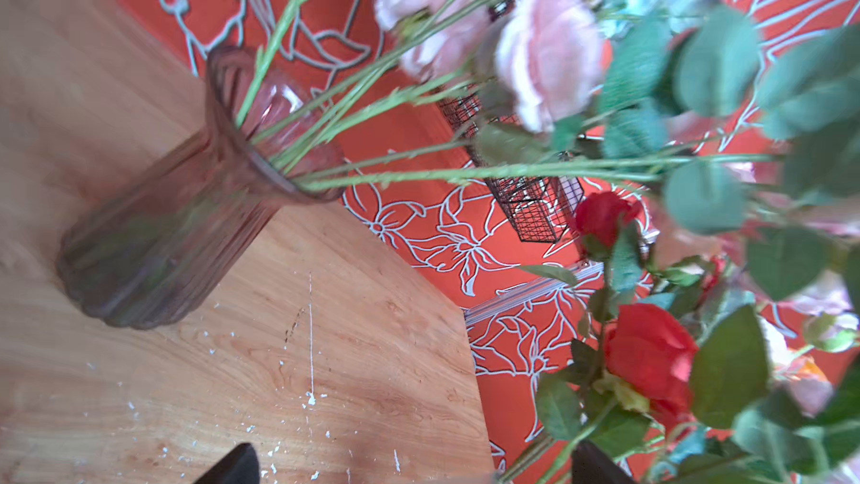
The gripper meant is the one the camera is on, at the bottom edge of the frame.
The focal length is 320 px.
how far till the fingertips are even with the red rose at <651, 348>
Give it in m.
0.12
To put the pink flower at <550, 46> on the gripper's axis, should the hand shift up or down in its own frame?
up
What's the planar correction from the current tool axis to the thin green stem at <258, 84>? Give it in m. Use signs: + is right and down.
[-0.09, -0.10]
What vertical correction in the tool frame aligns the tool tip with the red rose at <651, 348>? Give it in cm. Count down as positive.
+6
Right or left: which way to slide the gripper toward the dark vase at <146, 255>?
left
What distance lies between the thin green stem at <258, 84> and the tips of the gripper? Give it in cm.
22
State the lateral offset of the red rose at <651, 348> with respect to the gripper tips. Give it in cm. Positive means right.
+17
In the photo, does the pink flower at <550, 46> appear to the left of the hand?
no
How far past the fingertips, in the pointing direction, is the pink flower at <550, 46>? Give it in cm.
14
